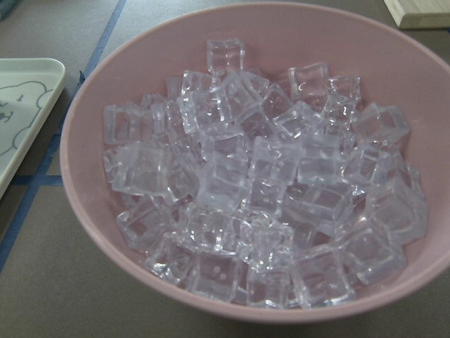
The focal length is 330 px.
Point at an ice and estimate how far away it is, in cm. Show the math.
Position in the image: (226, 54)
Endpoints: (206, 58), (244, 56)
Size in pixels = √((244 - 206)² + (58 - 56)²) = 38 px
True size ≈ 2.7 cm
Depth = focal length · true size / size in pixels = 330 · 2.7 / 38 = 23.4 cm
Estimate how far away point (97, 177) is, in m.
0.164
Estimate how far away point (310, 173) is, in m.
0.180
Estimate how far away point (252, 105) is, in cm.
20.3
